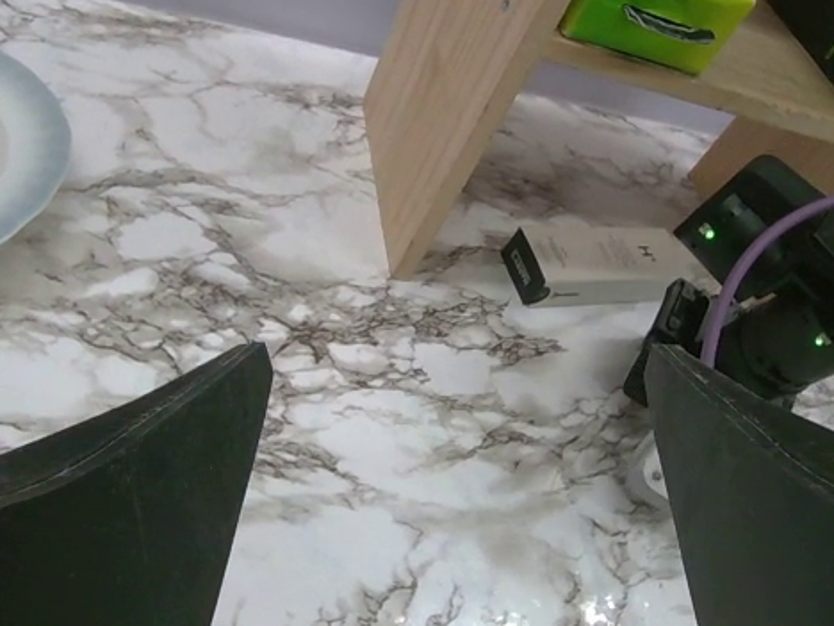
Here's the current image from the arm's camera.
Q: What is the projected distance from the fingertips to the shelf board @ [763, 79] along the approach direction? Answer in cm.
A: 31.8 cm
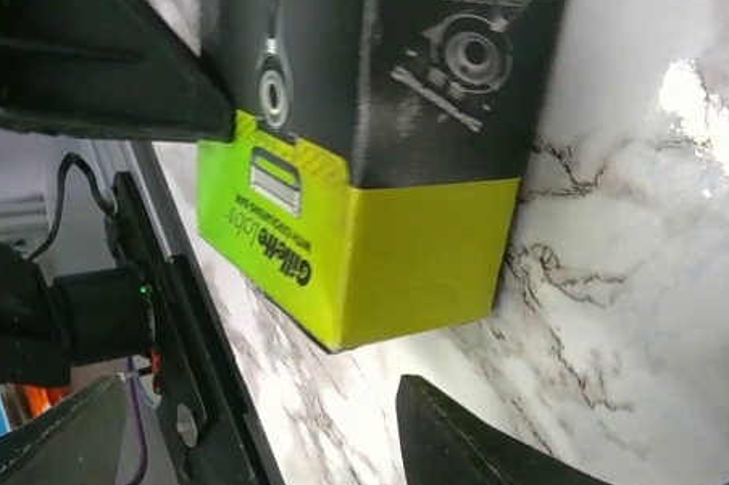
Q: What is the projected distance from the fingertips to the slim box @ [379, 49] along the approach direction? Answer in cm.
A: 5.0 cm
